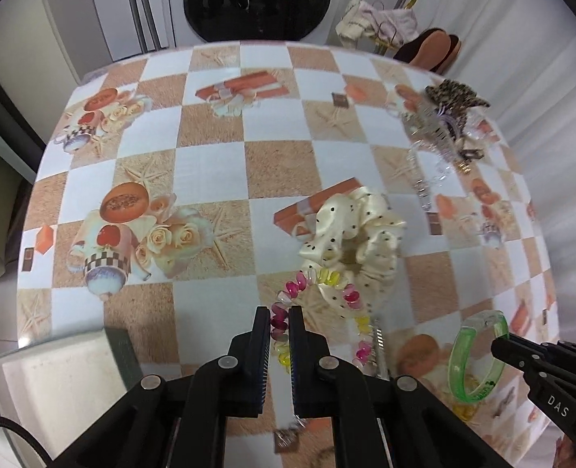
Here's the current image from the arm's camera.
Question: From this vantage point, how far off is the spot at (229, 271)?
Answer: 19.0cm

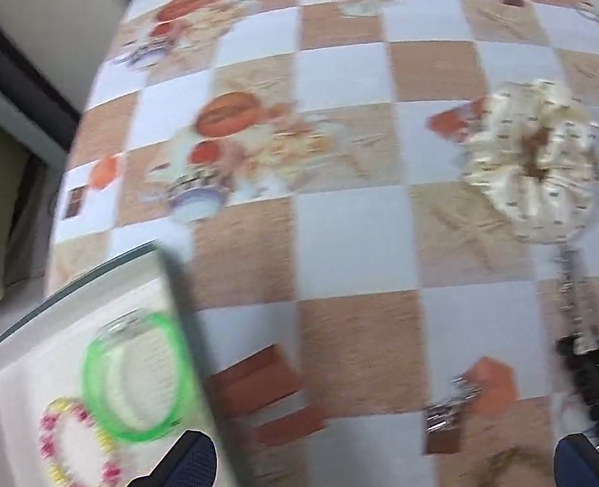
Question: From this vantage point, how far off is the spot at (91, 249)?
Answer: 27.2cm

